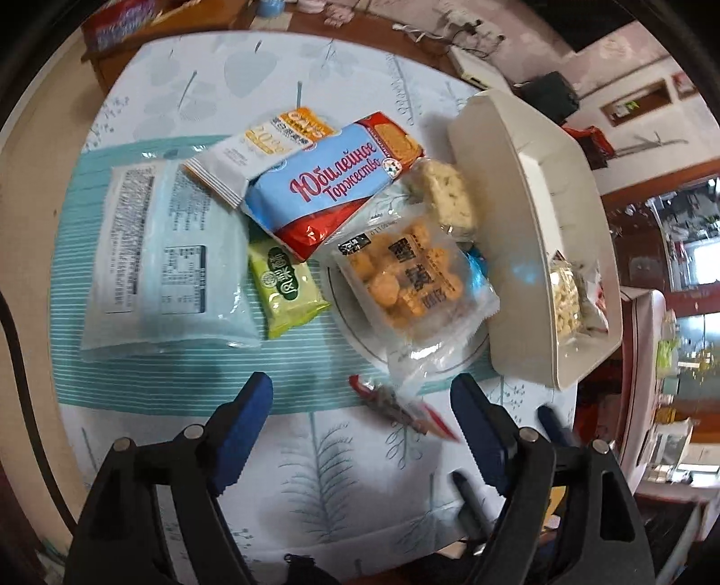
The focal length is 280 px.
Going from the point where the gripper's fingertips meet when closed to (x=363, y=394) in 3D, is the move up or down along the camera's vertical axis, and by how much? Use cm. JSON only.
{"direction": "down", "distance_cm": 3.6}

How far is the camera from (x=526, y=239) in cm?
19.6

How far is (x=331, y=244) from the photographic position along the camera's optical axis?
0.20m

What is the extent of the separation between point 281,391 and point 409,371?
0.09 metres

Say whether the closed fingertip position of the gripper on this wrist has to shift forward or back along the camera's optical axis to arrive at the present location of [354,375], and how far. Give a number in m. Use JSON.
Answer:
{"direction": "forward", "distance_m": 0.079}

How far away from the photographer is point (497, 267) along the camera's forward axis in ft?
0.76

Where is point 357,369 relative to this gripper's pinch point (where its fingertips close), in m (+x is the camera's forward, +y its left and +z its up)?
(0.081, 0.001, -0.016)

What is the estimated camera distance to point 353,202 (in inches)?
6.62

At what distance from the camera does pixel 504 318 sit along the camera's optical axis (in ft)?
0.76

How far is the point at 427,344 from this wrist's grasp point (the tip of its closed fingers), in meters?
0.06

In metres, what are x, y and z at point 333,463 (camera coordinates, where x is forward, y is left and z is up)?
(0.199, 0.021, -0.129)

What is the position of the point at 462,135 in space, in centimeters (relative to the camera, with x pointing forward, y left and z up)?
(24.2, -11.2, 18.2)

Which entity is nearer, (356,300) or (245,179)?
(245,179)

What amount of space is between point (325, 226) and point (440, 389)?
0.17 metres

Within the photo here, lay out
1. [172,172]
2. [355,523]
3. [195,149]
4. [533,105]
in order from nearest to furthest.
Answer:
[172,172] → [195,149] → [355,523] → [533,105]

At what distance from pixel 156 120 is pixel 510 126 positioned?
0.40 metres

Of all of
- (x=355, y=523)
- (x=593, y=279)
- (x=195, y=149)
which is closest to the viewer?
(x=195, y=149)

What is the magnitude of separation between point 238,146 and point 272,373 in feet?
0.53

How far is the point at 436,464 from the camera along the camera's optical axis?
0.773 feet

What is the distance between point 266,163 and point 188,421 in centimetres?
19.1

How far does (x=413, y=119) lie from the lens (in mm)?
258

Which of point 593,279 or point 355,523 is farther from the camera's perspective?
point 593,279

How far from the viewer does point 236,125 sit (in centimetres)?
18.8

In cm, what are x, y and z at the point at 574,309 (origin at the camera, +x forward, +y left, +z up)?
(27.5, -27.5, -0.6)

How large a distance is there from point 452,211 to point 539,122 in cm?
21.6

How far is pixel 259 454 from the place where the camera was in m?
0.18
